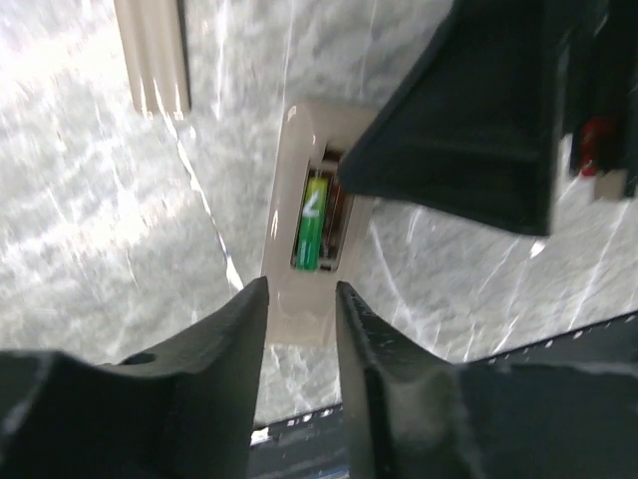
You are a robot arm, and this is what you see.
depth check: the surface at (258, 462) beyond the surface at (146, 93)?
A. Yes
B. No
A. Yes
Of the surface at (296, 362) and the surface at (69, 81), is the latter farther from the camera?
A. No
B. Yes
A. No
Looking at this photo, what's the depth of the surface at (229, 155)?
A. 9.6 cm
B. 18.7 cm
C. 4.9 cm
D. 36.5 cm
B. 18.7 cm
